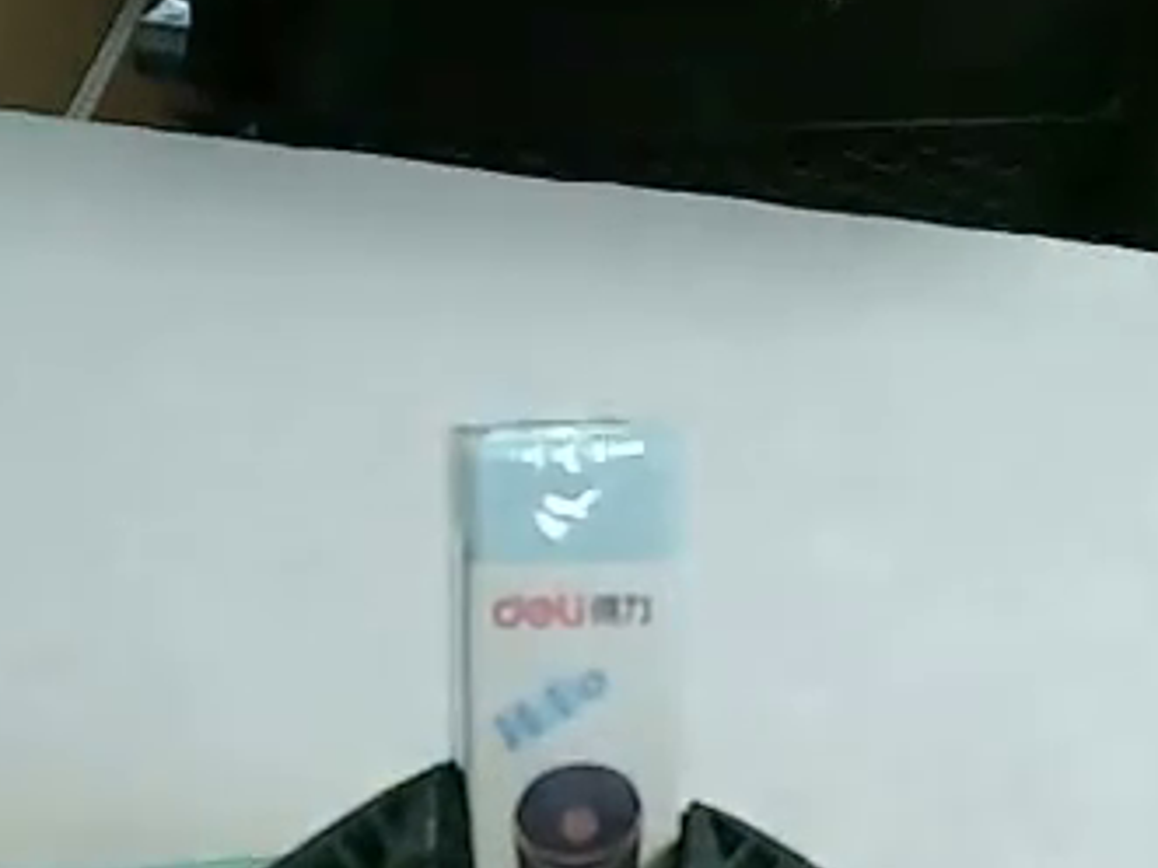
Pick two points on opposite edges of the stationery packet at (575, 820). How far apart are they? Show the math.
Real span ≈ 1.7 cm
Edge pixels: (474, 820), (673, 820)
Span in pixels = 673 - 474 = 199 px
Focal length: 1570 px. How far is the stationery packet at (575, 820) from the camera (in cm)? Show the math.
Depth = focal length * real span / span in pixels = 1570 * 1.7 / 199 = 13.4 cm
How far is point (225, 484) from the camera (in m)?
0.40
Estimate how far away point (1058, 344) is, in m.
0.44
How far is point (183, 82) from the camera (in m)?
0.65
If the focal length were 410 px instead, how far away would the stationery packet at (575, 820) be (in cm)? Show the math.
Depth = focal length * real span / span in pixels = 410 * 1.7 / 199 = 3.5 cm
